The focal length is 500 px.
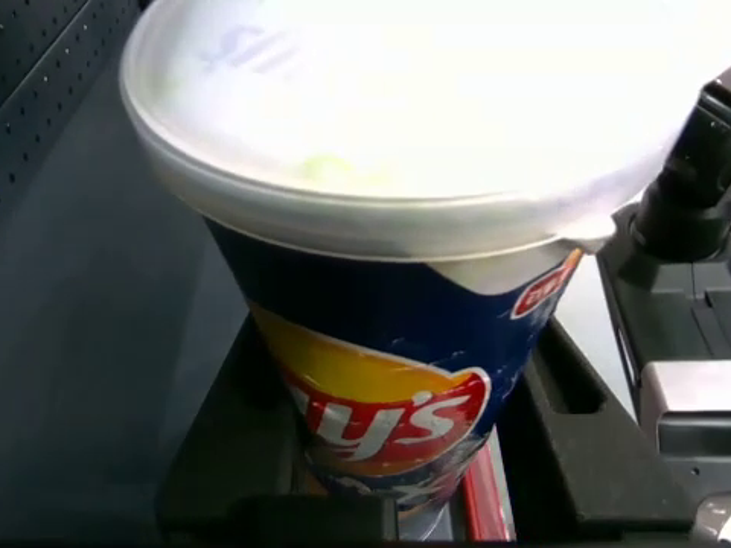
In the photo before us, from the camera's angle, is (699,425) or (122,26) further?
(122,26)

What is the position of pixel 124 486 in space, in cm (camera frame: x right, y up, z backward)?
(-11.0, -9.7, -22.2)

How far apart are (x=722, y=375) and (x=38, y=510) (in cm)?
49.9

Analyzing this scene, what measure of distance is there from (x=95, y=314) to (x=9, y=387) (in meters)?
0.056

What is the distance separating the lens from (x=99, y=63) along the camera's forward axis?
1.628 feet

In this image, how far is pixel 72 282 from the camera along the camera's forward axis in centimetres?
30.8

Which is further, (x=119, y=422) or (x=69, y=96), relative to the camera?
(x=69, y=96)

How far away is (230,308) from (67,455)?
0.108 metres

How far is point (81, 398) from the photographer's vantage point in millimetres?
253

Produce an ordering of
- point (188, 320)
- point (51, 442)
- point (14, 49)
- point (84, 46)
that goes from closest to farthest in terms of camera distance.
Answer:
1. point (51, 442)
2. point (188, 320)
3. point (14, 49)
4. point (84, 46)

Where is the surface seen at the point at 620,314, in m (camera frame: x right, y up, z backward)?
(0.252, -0.040, -0.498)

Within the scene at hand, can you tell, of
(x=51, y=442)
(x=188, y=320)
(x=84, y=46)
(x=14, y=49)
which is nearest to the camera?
(x=51, y=442)

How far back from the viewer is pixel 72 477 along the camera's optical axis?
0.740ft

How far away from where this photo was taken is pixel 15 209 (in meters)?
0.360

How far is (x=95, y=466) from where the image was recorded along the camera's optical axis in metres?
0.229

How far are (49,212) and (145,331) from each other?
0.495 feet

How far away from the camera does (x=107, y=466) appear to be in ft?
0.749

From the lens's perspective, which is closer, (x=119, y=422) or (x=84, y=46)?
(x=119, y=422)

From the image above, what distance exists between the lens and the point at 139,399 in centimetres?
25.1

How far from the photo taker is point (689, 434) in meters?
0.408

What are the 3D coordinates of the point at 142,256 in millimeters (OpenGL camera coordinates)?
(-144, 11, -319)

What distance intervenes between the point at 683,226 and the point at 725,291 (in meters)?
0.078
